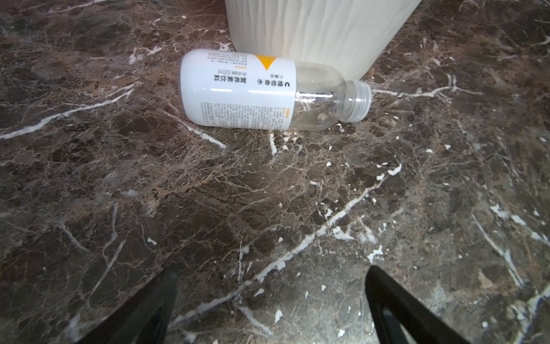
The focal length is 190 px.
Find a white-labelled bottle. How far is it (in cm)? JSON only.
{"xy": [239, 90], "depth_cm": 16.8}
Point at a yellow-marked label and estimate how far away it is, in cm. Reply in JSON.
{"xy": [266, 60], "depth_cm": 17.4}
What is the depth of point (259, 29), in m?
0.201
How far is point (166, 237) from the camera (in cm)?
17.8
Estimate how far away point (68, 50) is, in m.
0.243
